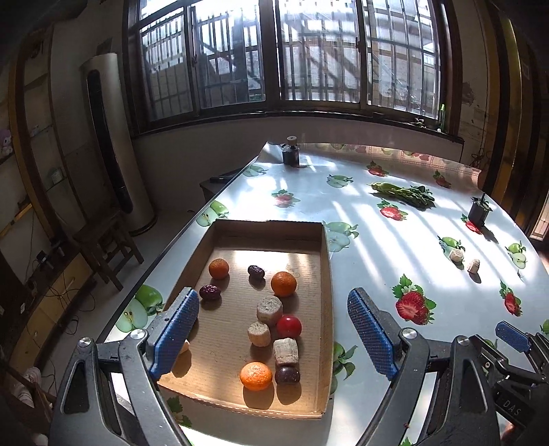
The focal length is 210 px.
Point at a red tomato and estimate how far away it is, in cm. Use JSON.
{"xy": [289, 327], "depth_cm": 21.6}
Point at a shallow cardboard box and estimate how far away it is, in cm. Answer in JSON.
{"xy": [327, 274], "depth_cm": 27.8}
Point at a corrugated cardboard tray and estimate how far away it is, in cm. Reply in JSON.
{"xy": [328, 292], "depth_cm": 25.6}
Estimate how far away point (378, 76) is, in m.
0.958
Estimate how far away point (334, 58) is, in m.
0.986
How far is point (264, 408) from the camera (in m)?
0.163
